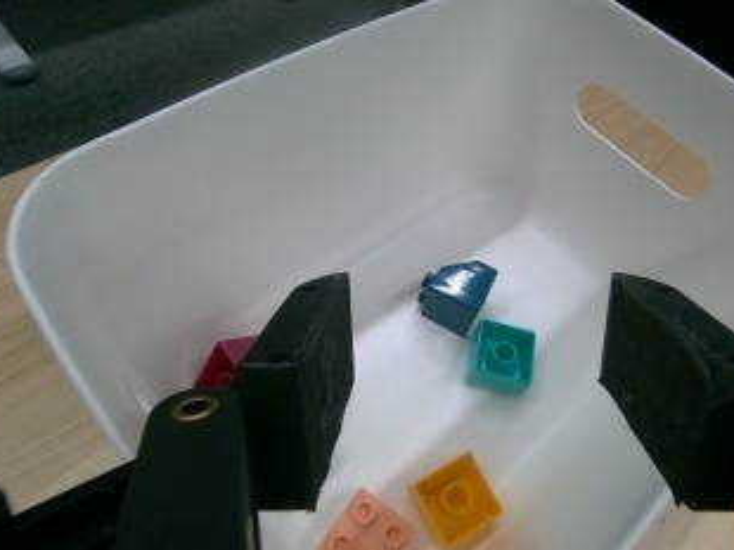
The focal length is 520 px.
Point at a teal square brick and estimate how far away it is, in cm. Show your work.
Location: (507, 342)
Opposite edges: (498, 389), (509, 326)
Apparent size = sqrt((509 - 498)^2 + (389 - 326)^2) = 64 px
Real size: about 3.4 cm
Distance = focal length * real size / apparent size = 520 * 3.4 / 64 = 27.6 cm
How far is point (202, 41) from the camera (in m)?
1.34
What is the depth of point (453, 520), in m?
0.23
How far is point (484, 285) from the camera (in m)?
0.28
